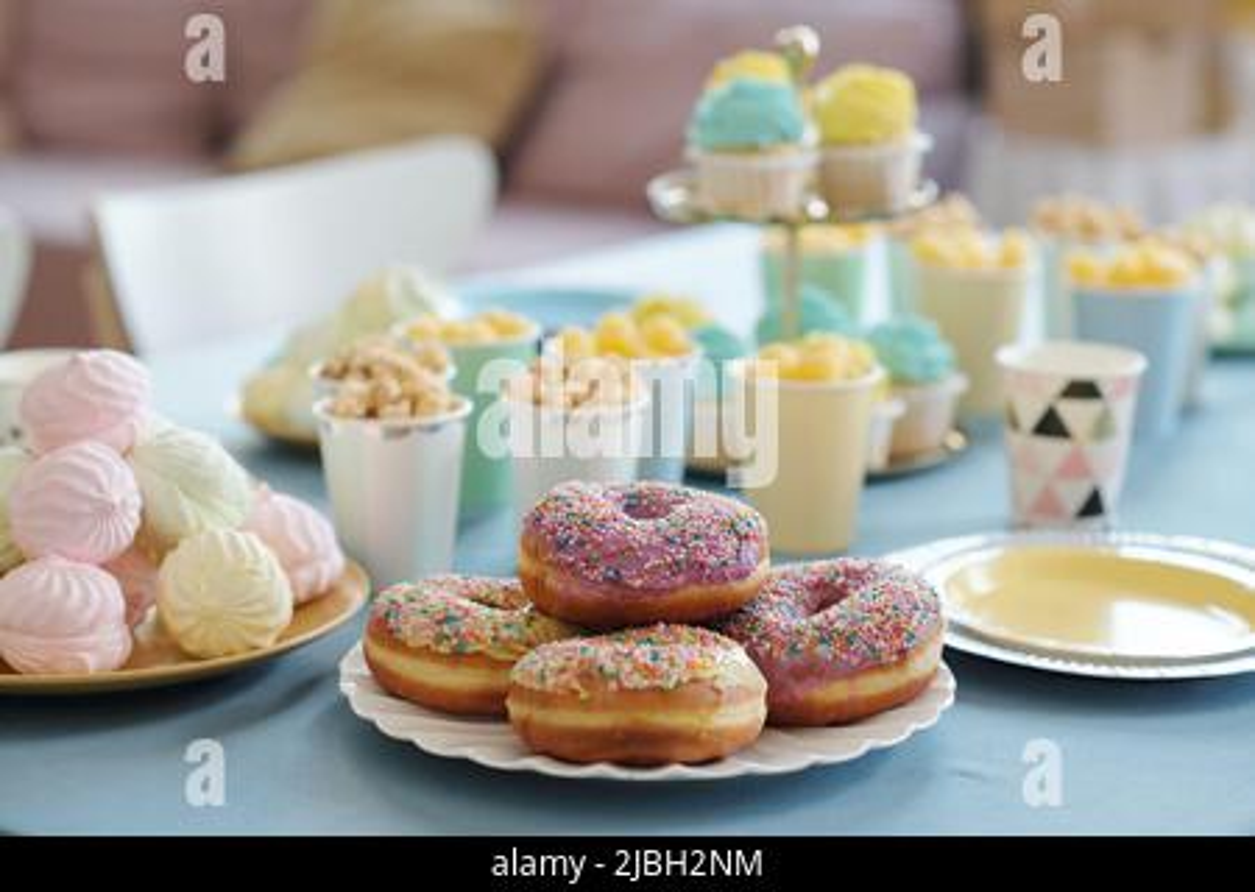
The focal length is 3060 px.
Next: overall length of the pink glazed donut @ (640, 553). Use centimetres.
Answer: It comes to about 9.2 centimetres.
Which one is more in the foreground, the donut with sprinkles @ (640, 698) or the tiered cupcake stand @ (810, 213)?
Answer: The donut with sprinkles, by the look of it.
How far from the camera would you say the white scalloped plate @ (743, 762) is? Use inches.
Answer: Close to 43.4 inches.
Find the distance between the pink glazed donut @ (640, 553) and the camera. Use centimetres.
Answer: 112.6 centimetres from the camera.
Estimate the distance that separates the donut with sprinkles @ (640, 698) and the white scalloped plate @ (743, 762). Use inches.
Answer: Roughly 1.9 inches.
